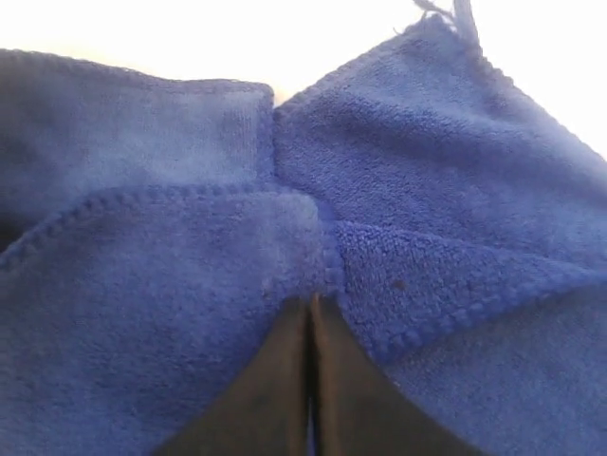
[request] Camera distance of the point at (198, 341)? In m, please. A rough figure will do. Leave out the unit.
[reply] 0.12
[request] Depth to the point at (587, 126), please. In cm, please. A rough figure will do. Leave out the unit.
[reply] 17
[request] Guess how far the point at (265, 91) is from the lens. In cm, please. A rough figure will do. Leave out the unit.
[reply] 17
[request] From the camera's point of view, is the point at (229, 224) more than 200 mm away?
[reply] no
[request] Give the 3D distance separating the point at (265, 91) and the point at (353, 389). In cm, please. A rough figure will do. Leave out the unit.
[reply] 12
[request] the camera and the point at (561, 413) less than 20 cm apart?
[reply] yes
